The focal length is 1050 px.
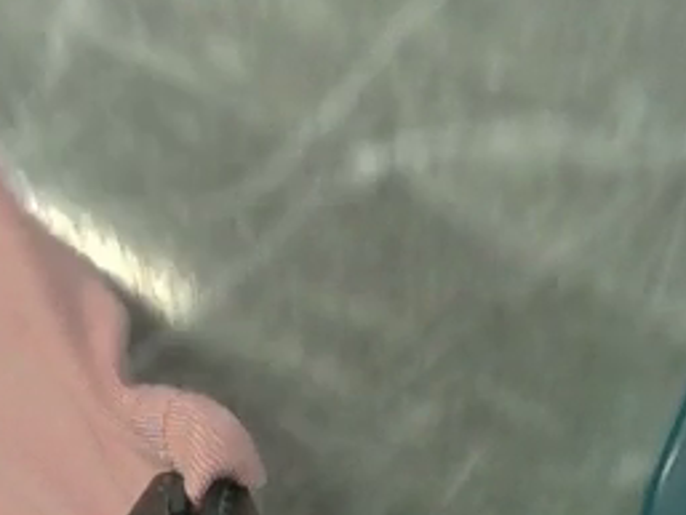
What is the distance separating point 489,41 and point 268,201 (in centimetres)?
11.2

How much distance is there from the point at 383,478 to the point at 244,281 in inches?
3.82

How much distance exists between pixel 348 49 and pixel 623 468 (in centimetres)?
20.3

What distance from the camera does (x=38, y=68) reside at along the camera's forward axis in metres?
0.446

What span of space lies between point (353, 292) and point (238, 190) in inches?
2.49

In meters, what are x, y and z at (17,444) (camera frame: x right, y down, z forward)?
(-0.082, 0.047, 0.256)

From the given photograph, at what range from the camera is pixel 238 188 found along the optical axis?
0.437 meters

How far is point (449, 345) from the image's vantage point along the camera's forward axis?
42.4cm

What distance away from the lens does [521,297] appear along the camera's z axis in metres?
0.429

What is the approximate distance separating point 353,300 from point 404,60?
102mm

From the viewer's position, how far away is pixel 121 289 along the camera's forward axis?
1.410 feet

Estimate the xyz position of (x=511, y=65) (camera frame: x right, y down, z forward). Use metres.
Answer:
(0.067, -0.077, 0.449)

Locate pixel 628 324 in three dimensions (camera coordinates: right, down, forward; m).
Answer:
(0.112, 0.027, 0.428)

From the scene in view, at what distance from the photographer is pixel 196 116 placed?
443mm

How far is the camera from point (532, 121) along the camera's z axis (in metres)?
0.444

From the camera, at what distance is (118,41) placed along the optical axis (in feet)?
1.473

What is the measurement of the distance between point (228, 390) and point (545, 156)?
15.9 centimetres

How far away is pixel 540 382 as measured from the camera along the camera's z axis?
16.61 inches
